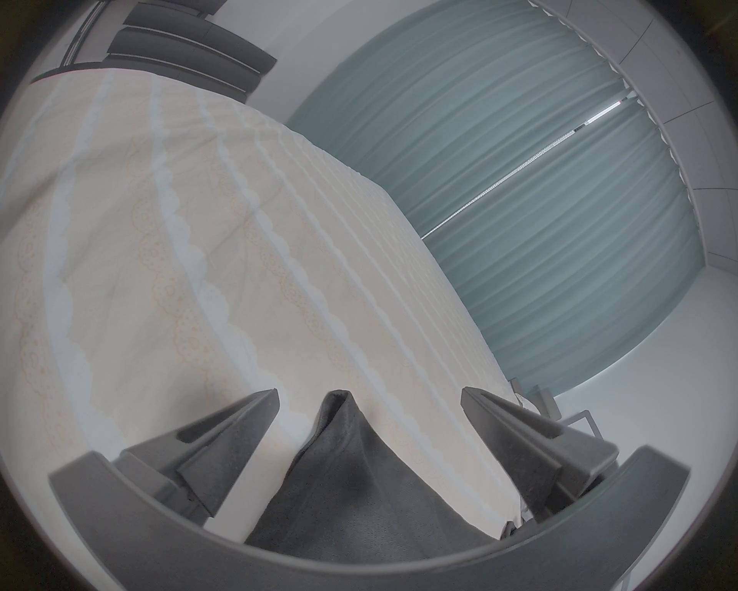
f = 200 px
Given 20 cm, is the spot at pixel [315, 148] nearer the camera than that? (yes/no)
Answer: No
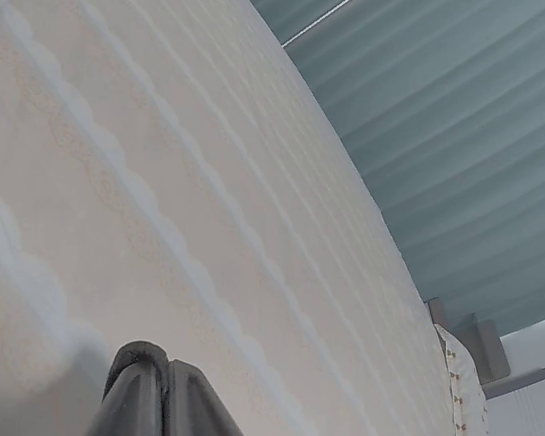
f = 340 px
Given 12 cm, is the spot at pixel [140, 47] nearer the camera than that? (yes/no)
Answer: No
